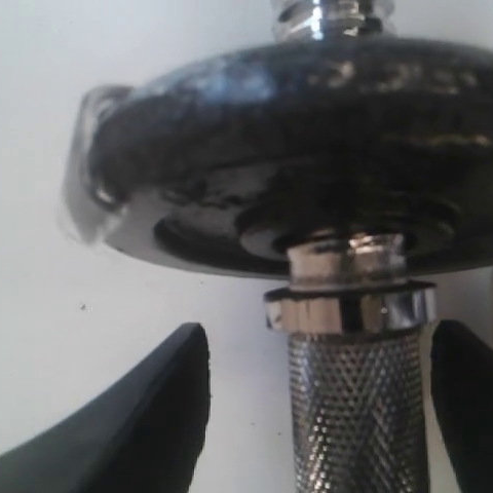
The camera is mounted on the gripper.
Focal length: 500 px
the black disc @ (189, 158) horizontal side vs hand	Left.
